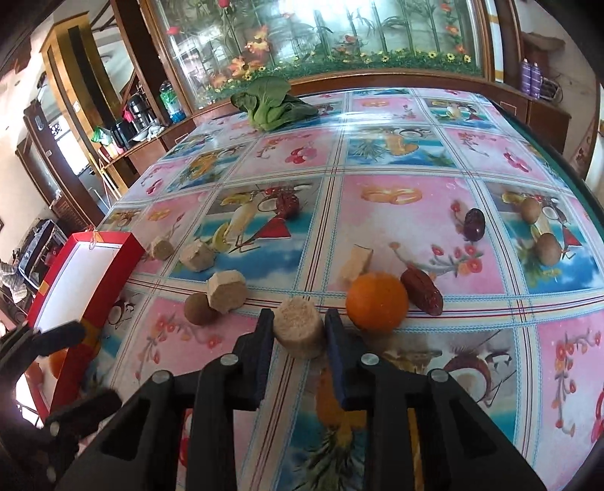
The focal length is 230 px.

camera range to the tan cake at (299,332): 102 millimeters.
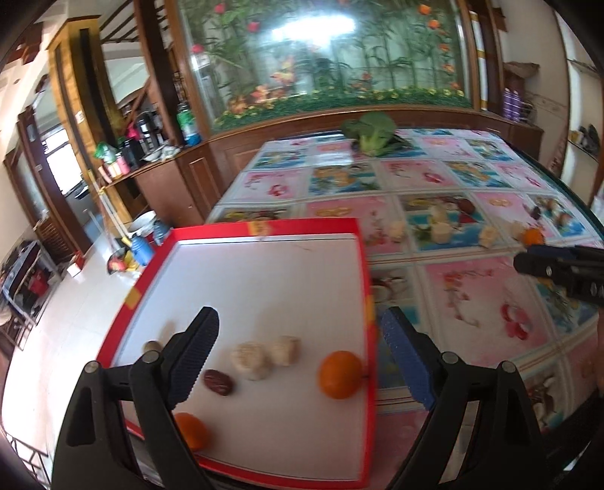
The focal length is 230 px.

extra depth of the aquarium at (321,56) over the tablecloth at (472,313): 817 millimeters.
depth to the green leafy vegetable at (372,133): 436 millimeters.
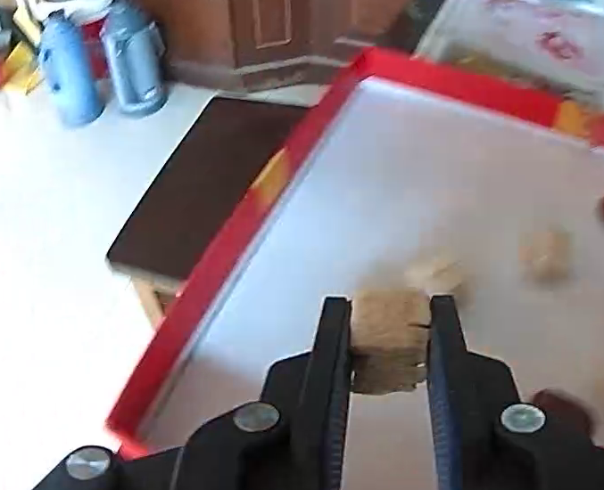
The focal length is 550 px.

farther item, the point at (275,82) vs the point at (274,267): The point at (275,82).
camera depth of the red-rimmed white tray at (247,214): 233 millimeters.
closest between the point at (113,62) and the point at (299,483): The point at (299,483).
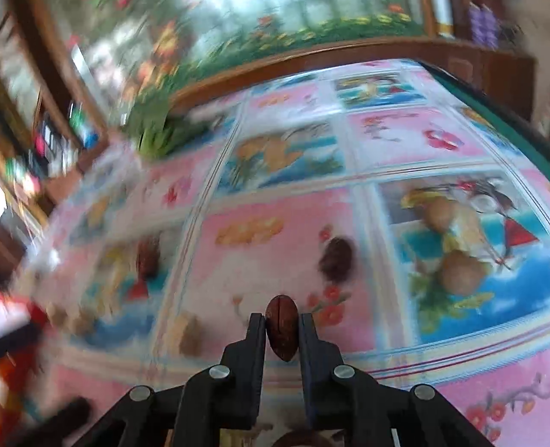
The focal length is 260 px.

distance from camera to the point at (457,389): 83 millimeters.
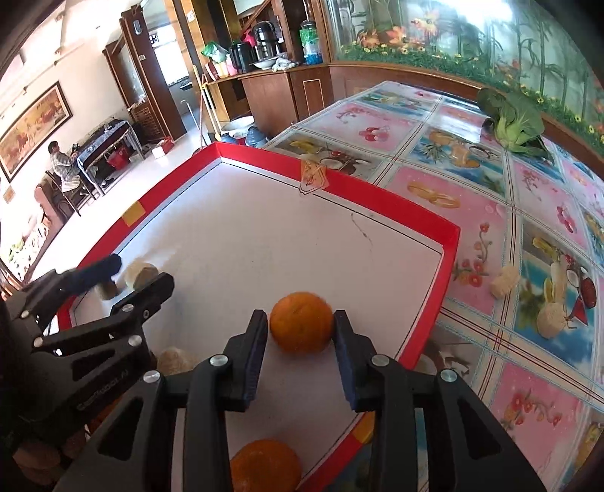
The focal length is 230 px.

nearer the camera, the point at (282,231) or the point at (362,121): The point at (282,231).
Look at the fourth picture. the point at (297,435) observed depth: 93 millimeters.
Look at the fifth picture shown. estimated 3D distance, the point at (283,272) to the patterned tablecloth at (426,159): 208 millimeters.
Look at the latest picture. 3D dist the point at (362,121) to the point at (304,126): 87 millimeters.
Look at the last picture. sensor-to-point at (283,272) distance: 154 millimeters.
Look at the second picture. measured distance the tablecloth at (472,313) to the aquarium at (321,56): 1415 millimeters.
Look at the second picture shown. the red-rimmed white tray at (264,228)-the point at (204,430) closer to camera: The point at (204,430).
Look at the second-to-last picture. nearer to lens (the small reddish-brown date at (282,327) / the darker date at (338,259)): The small reddish-brown date.
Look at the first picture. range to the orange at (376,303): 103 millimeters.
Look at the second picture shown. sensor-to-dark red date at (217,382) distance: 148 millimeters.
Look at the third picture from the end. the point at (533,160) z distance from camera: 287 millimeters.
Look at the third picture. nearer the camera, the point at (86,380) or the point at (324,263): The point at (324,263).
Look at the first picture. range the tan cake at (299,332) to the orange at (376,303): 39 millimeters.
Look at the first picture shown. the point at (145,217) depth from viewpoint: 290 millimeters.
